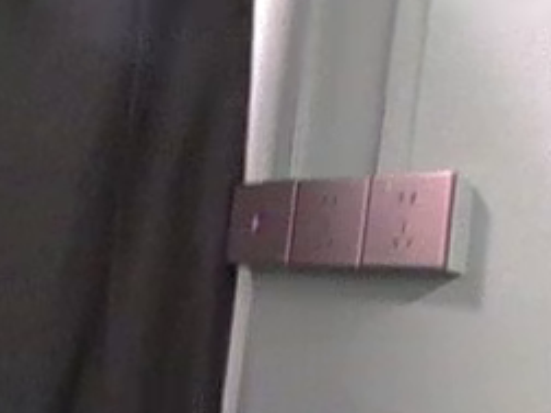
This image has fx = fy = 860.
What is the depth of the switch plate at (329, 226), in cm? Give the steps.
Actual size ≈ 8.6 cm
Opposite edges: (324, 267), (333, 180)
Size in pixels = √((333 − 324)² + (267 − 180)²) = 87 px
Depth = focal length × actual size / size in pixels = 860 × 8.6 / 87 = 85.0 cm
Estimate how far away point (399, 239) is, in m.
0.78
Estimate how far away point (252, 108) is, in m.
0.96
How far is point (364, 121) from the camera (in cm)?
88.3
